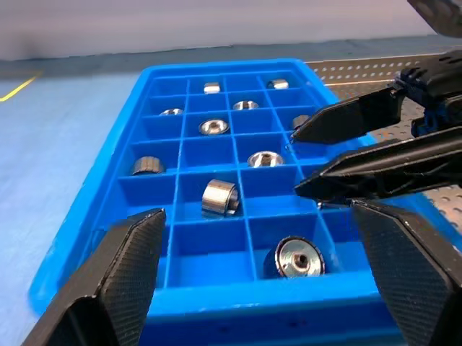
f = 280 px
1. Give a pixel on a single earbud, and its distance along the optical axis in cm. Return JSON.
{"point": null, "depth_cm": null}
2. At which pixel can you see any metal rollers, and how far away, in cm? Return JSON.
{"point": [219, 197], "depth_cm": 22}
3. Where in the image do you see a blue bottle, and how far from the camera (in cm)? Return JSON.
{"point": null, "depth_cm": null}
